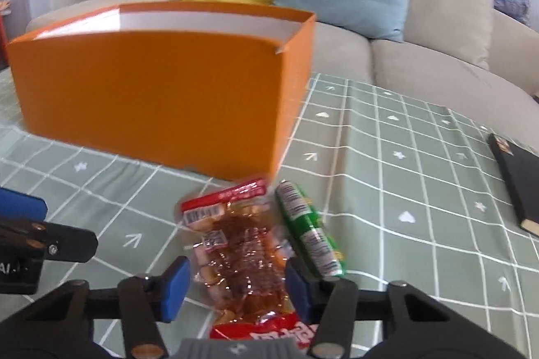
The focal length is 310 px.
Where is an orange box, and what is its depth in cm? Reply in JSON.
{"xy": [161, 95], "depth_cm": 21.5}
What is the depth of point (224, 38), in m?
0.174
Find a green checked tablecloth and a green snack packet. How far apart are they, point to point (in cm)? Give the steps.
Green checked tablecloth: at (407, 181), depth: about 25.9 cm
Green snack packet: at (307, 228), depth: about 18.3 cm
Offset across the image: about 12.2 cm
Depth offset = 25.9 - 18.3 = 7.6 cm
Total distance = sqrt(offset across the image^2 + depth offset^2) = sqrt(12.2^2 + 7.6^2) = 14.4 cm
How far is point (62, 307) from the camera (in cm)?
7.4
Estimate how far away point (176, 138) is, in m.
0.236
